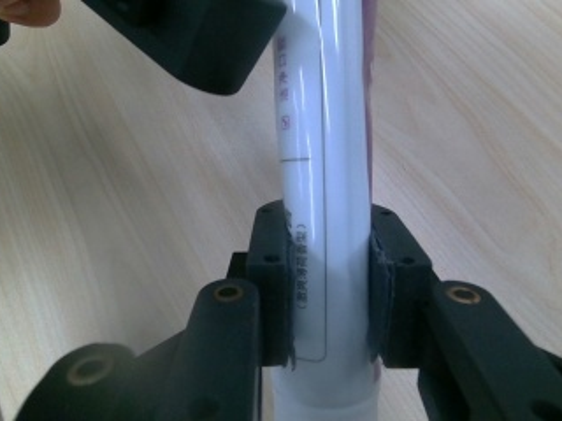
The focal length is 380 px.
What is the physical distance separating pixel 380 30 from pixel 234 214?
0.14 metres

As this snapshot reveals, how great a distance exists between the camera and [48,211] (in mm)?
209

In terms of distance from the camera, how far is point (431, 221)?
183 mm

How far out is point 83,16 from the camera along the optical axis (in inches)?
10.23

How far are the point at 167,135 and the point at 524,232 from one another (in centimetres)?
19.1

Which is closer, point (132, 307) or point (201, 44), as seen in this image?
point (201, 44)

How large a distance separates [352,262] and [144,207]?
5.88 inches

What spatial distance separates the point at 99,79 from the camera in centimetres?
23.9

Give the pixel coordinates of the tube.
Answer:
[325,132]

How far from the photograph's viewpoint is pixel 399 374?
0.16 metres

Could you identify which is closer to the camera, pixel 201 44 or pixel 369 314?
pixel 201 44

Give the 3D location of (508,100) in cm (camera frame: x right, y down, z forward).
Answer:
(12.3, -5.9, 20.2)

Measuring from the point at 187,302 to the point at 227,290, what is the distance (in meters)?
0.12

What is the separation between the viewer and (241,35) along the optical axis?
0.07 meters

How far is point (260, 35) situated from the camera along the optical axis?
0.07 m

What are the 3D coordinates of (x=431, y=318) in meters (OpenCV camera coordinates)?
(0.028, 0.020, 0.070)

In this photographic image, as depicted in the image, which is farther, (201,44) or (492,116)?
(492,116)

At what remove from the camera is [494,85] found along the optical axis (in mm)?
206
